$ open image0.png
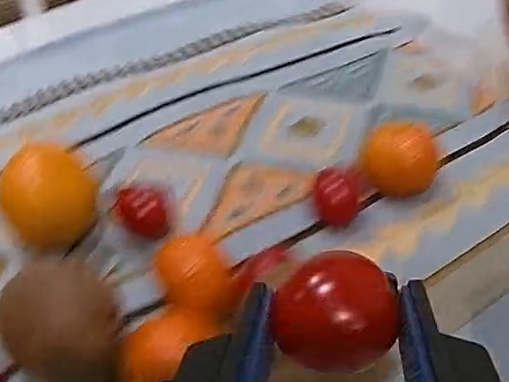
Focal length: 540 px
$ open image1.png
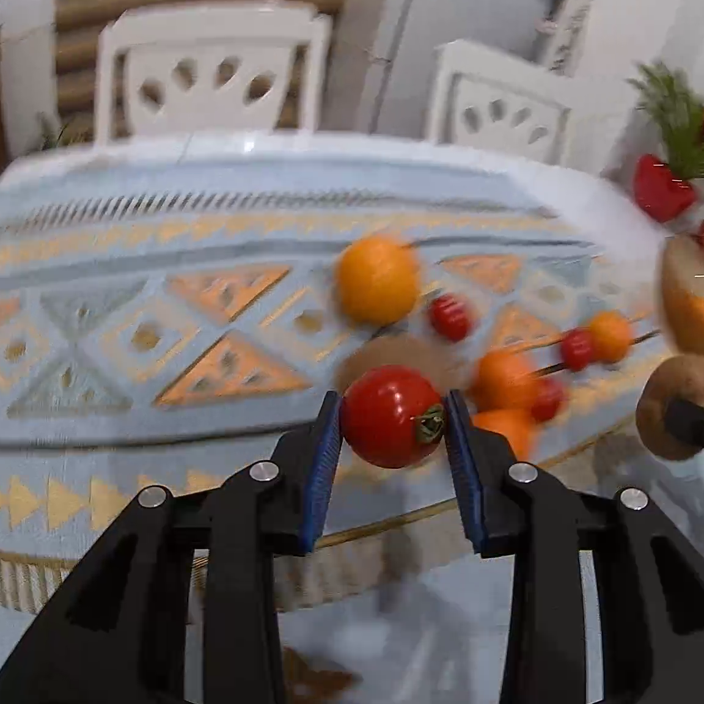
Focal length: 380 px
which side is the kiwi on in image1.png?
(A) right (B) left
(A)
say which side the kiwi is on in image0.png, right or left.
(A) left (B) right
(A)
